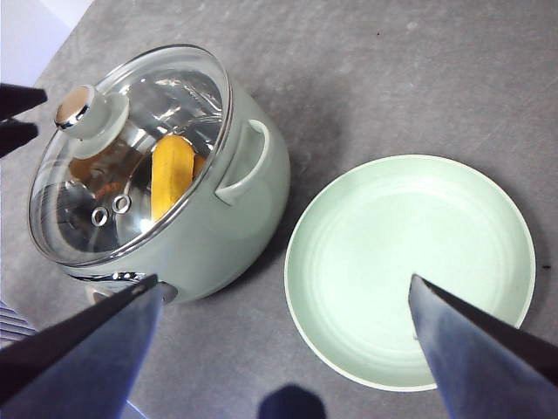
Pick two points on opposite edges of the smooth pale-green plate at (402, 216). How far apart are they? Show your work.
Real size: about 19.9 cm
Opposite edges: (306, 341), (506, 194)
Size in the image = sqrt((506 - 306)^2 + (341 - 194)^2) = 248 px
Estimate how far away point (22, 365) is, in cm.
7.3
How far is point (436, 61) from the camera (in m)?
0.431
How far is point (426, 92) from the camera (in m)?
0.418
